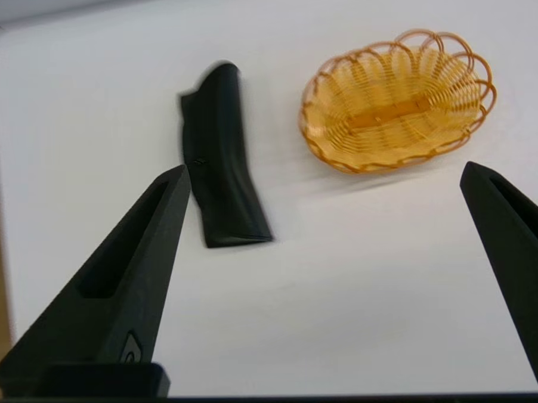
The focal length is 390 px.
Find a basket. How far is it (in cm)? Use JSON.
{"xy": [394, 109], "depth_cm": 38.9}
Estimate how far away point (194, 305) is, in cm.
37.9
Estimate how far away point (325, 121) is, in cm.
37.8
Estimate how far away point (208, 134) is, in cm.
36.1
